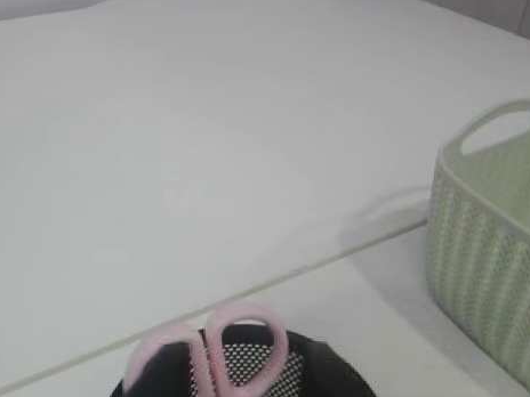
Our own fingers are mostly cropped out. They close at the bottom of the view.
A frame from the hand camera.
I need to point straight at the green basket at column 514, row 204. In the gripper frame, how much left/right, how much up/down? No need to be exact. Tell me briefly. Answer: Shift 18 cm to the right and 4 cm down.
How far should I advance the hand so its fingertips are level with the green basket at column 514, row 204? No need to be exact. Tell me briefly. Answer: Around 26 cm to go.
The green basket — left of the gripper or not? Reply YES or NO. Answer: NO
